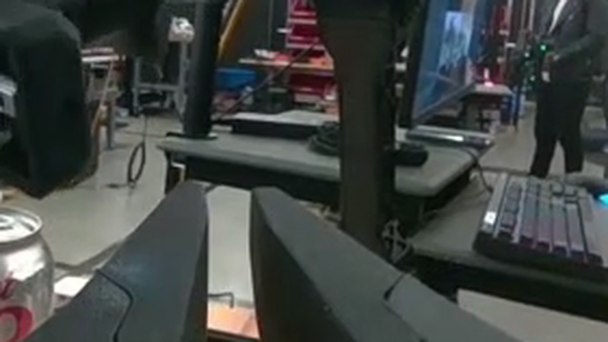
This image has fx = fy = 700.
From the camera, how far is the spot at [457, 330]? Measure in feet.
0.2 feet.
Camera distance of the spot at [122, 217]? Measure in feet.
13.0 feet.
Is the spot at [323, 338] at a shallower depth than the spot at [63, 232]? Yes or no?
Yes.
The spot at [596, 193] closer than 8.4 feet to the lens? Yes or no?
Yes.
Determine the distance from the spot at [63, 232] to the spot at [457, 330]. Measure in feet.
12.5 feet.
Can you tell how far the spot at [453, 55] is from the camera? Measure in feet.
4.0 feet.
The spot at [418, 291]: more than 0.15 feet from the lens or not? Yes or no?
Yes.
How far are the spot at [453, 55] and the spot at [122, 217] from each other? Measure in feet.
10.1 feet.
